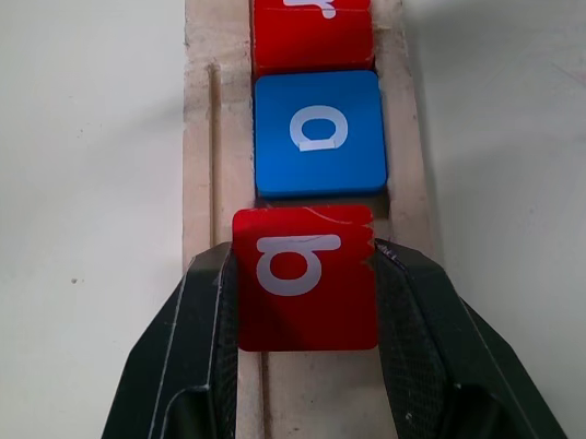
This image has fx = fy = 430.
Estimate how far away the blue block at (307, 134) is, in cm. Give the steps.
Actual span ≈ 3.4 cm
Opposite edges: (255, 137), (383, 131)
Span in the image = √((383 - 255)² + (137 - 131)²) = 128 px
Depth = focal length · actual span / span in the image = 430 · 3.4 / 128 = 11.4 cm
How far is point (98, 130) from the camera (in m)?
0.145
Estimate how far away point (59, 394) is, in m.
0.131
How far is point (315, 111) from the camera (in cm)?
11.5
